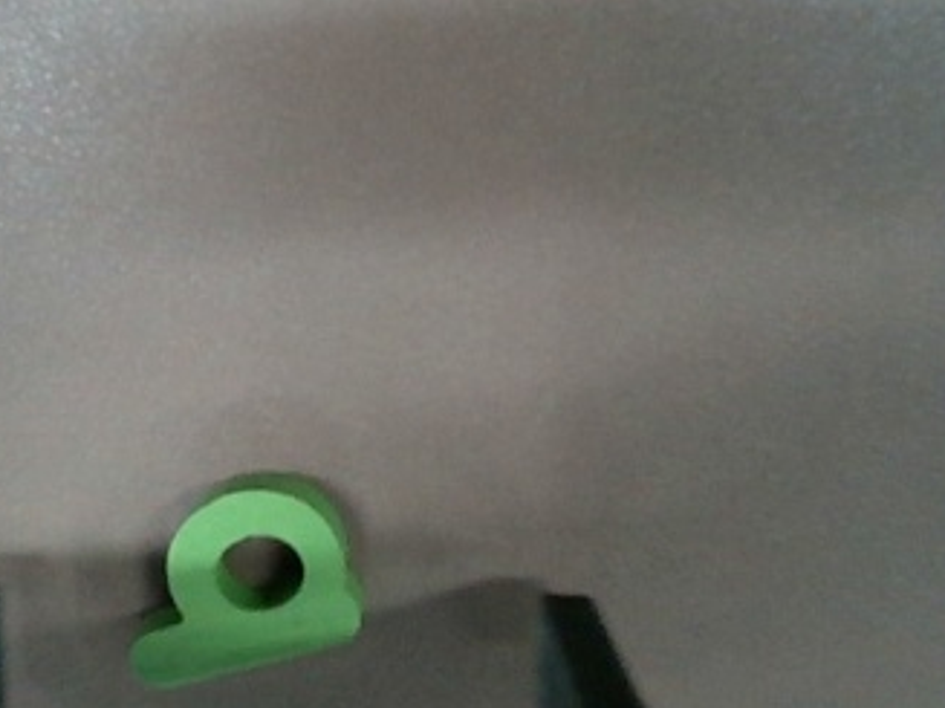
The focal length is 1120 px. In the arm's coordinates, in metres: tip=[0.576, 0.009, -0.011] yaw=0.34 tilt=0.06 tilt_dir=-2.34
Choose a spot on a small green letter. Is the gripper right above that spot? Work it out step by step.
Small green letter: at (247, 579)
Spot straight below the gripper: (268, 664)
Gap right in the picture ≈ -0.002 m
Gap up in the picture ≈ 0.016 m
Picture right, in the arm's axes = (cos(yaw), sin(yaw)) = (cos(0.34), sin(0.34)) = (0.943, 0.333)
Picture up, in the arm's axes = (-sin(yaw), cos(yaw)) = (-0.333, 0.943)
Move = gap right * picture right + gap up * picture up = -0.002 * (0.943, 0.333) + 0.016 * (-0.333, 0.943) = (-0.007, 0.014) m
Target = tip + move = (0.576, 0.009) + (-0.007, 0.014) = (0.569, 0.023) m
Distance to move = sqrt((-0.007)^2 + 0.014^2) = 0.016 m
Lined up (within 0.02 m)? 0.016 < 0.02, so yes
